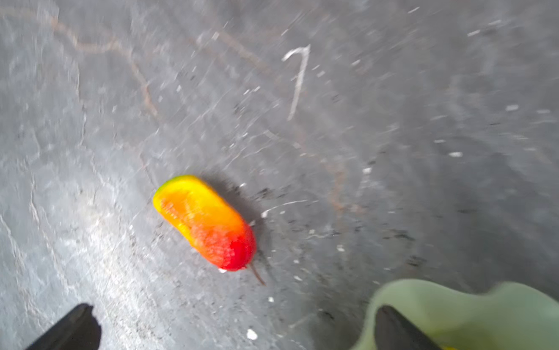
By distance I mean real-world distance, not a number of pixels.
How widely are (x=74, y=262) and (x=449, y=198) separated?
311 millimetres

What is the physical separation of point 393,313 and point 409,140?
0.200 metres

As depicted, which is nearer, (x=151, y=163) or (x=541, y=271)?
(x=151, y=163)

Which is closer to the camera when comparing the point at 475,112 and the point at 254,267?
the point at 254,267

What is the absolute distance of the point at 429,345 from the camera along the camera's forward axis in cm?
8.2

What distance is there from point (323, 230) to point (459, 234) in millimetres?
111

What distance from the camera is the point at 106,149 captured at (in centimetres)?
23.0

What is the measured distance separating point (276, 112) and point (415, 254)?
0.156m

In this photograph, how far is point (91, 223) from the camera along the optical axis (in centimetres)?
22.0

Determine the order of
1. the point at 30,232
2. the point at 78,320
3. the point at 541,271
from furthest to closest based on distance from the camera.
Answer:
the point at 541,271, the point at 30,232, the point at 78,320

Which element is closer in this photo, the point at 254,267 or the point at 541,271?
the point at 254,267

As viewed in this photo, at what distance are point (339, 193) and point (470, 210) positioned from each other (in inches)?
4.27

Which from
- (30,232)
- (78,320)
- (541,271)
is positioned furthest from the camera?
(541,271)

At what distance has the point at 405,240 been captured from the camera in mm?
252

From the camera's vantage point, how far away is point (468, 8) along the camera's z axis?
11.57 inches

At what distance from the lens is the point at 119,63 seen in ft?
0.795

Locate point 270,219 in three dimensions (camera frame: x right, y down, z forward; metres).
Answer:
(-0.009, 0.034, 0.239)

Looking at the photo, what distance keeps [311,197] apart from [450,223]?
11.5cm

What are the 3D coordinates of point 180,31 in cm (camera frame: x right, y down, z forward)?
(-9.5, -12.9, 25.4)

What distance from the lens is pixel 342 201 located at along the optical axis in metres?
0.250

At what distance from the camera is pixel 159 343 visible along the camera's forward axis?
0.705 feet

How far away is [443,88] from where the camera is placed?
0.277 m

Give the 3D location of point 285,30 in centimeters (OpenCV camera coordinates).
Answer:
(0.5, -12.9, 26.7)
